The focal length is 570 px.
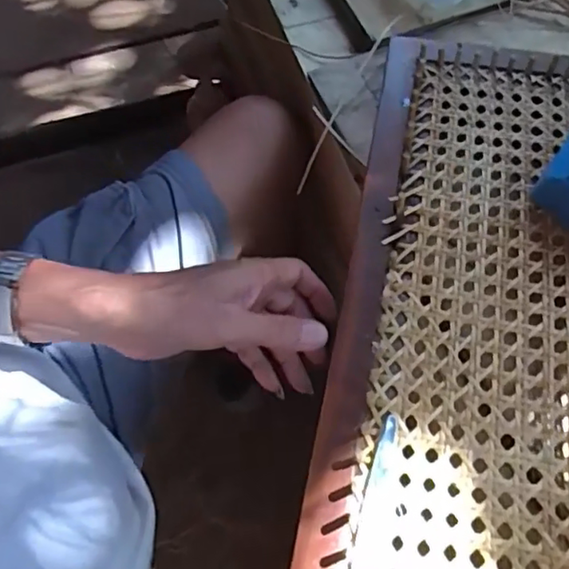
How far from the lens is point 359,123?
0.48 metres

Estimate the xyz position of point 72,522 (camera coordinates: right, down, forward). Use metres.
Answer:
(-0.122, 0.134, 0.385)

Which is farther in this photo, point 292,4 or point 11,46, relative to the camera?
point 11,46

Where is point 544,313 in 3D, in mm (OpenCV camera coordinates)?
(172, 17, 370)

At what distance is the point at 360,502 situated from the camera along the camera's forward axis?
1.139ft

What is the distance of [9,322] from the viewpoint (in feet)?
1.23

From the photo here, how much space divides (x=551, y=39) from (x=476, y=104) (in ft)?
0.56

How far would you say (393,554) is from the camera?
33.6cm

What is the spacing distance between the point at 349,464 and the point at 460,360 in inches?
3.63

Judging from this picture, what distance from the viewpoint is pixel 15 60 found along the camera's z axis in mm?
1199

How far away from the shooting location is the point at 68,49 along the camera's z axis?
3.934 feet

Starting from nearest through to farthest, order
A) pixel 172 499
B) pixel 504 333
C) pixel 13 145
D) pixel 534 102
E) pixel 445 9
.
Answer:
pixel 504 333 < pixel 534 102 < pixel 445 9 < pixel 172 499 < pixel 13 145

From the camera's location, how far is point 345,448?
0.36 metres

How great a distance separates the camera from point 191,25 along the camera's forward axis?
1.19m

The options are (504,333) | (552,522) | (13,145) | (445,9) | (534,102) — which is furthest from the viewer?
(13,145)

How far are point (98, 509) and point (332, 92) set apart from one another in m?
0.36

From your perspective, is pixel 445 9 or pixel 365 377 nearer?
pixel 365 377

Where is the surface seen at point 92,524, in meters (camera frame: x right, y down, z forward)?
(-0.114, 0.141, 0.400)

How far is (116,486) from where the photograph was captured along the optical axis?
1.448 ft

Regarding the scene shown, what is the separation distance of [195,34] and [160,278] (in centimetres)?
98.0

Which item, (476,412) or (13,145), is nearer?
(476,412)

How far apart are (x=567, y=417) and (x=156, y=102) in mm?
996

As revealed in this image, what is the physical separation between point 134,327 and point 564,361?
26.5 centimetres
